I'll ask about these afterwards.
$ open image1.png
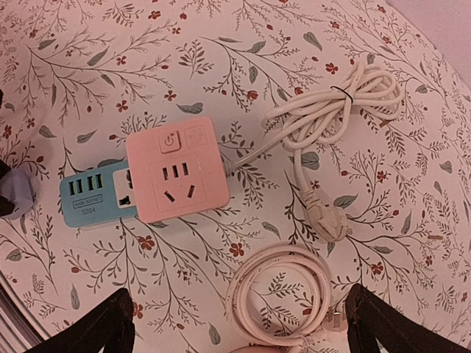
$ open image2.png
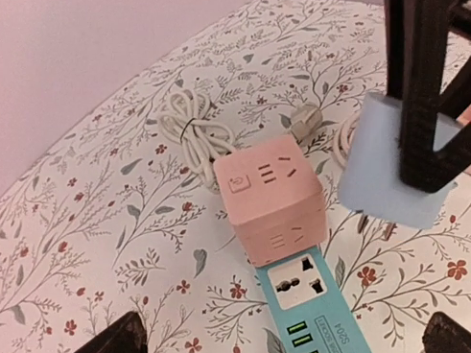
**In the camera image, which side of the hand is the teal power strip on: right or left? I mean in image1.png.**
left

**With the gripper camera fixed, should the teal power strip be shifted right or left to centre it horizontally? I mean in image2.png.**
left

